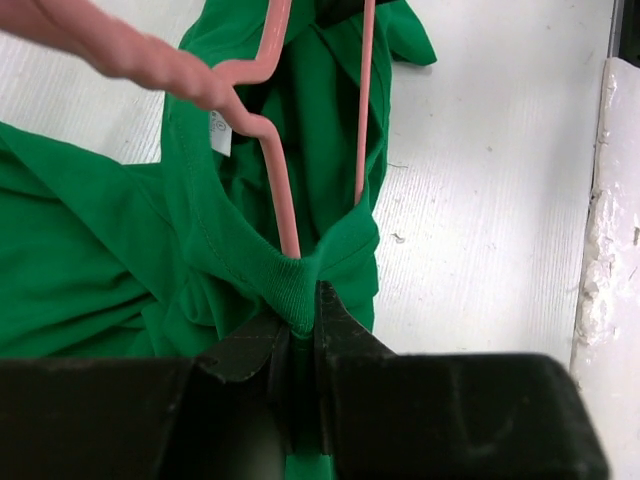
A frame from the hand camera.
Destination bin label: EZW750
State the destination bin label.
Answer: EZW750
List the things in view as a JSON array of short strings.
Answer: ["green garment", "pink hanger", "white tag", "black gripper", "white surface"]
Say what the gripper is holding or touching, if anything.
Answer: green fabric
Compute the depth of the t-shirt near (110, 260) in camera coordinates. No need to be exact.
Answer: The t-shirt near (110, 260) sits about 22 centimetres away.
what depth is the point at (277, 437) at
No need to be exact.
Answer: 7 centimetres or so.
Camera-wise, the point at (71, 259) or the table near (490, 150), which is closer?
Answer: The nearer one is the point at (71, 259).
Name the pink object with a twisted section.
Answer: a hanger
Estimate the camera's range to the point at (176, 17). No need to be exact.
Answer: I'd say 28 centimetres.
